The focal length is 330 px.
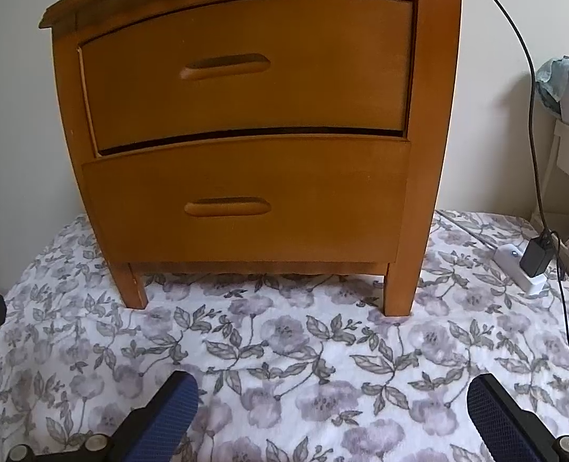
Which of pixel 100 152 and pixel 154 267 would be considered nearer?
pixel 100 152

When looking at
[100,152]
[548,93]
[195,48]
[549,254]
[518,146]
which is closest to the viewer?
[195,48]

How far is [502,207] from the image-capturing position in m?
0.706

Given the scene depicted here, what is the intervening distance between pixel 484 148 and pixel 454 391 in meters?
0.575

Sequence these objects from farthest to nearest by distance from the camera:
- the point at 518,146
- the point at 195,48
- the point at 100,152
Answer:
the point at 518,146
the point at 100,152
the point at 195,48

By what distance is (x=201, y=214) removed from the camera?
0.363 metres

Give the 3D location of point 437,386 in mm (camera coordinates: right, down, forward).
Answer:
(189, 192, 336)

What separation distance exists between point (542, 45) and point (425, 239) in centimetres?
61.8

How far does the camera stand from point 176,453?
29.2cm

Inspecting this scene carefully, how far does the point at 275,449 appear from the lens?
0.966 feet

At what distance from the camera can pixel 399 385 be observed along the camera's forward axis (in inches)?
13.66

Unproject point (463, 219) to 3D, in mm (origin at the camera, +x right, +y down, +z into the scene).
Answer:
(413, -39, 671)

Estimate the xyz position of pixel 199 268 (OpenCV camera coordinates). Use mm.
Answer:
(-119, 49, 439)

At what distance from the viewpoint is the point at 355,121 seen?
0.325 m

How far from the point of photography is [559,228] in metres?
0.661

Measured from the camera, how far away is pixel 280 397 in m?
0.352

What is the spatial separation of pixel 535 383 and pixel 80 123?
69.8cm

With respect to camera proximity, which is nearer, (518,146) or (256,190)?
(256,190)

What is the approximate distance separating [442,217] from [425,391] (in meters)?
0.460

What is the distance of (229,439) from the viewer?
307 mm

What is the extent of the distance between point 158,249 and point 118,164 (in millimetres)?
121

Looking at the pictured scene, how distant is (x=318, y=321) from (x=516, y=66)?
701mm

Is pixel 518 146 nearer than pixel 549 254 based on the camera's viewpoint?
No
